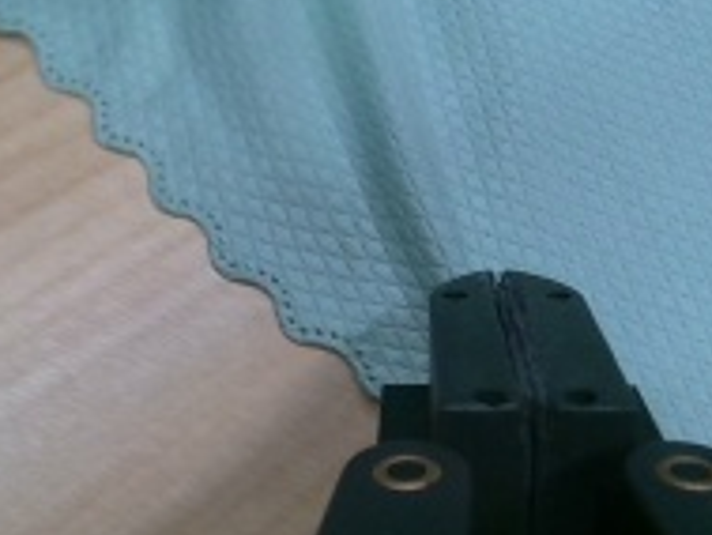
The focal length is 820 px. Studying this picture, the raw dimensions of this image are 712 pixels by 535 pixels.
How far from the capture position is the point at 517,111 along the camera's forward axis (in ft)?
0.429

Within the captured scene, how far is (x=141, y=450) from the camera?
0.108m

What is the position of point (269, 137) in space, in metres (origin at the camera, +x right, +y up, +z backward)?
(-0.013, 0.020, -0.127)

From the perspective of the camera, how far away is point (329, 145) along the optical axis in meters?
0.127

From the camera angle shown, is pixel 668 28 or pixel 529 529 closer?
pixel 529 529

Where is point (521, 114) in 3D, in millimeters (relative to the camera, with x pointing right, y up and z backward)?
(27, 24, -130)

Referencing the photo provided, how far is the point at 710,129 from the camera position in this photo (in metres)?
0.130

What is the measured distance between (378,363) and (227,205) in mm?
33

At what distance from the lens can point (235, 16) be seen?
13.6 centimetres

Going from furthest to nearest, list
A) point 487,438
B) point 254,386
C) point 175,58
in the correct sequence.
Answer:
point 175,58, point 254,386, point 487,438

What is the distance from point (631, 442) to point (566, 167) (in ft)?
0.208

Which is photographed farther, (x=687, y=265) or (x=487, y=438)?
(x=687, y=265)

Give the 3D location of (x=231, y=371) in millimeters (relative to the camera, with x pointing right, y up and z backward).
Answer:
(-17, -14, -113)

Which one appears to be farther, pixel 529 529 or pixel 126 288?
pixel 126 288

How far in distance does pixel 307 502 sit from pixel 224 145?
0.055 m

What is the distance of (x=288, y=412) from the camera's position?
0.364 ft

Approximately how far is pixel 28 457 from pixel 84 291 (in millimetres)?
23

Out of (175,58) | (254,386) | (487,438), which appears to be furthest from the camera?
(175,58)

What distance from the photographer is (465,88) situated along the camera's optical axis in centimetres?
13.2

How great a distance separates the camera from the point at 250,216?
0.122 metres

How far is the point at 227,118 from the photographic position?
0.421 ft

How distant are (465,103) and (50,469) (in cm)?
8.1

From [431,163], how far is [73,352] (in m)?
0.058
